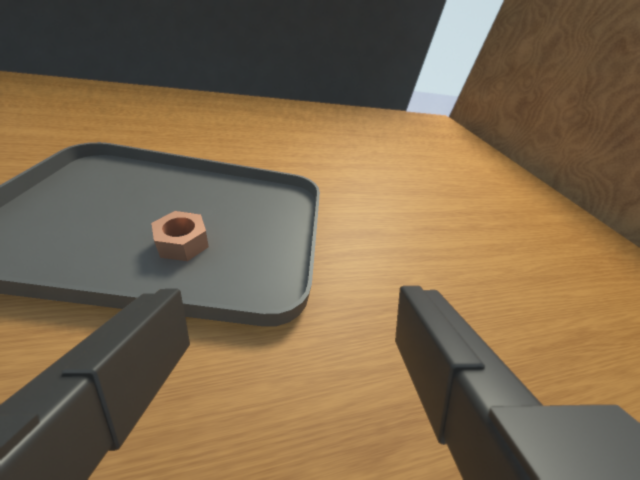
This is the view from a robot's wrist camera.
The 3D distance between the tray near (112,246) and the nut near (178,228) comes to 4.3 cm.
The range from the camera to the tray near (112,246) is 18.6 cm.
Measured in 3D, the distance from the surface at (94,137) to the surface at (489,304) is 41.8 cm.
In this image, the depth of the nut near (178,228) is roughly 19.9 cm.
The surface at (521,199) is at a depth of 34.6 cm.
